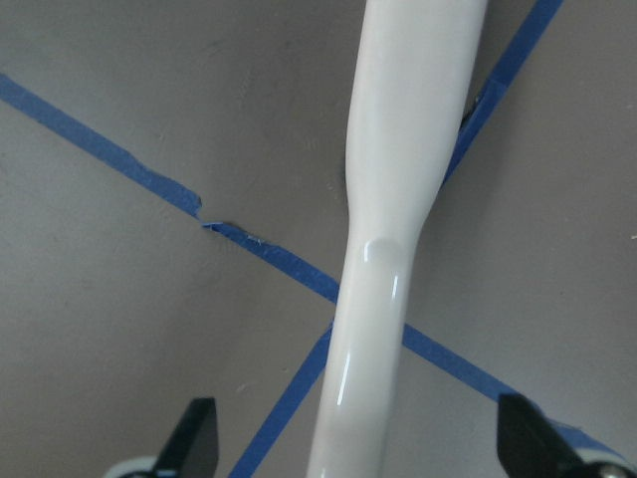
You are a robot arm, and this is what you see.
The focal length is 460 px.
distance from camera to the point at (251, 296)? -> About 214 millimetres.
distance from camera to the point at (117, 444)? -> About 225 millimetres.
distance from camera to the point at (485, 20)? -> About 196 millimetres.
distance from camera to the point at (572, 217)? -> About 207 millimetres.
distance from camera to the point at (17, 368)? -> About 220 millimetres.
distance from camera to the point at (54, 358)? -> About 219 millimetres.
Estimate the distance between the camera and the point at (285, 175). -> About 206 millimetres.
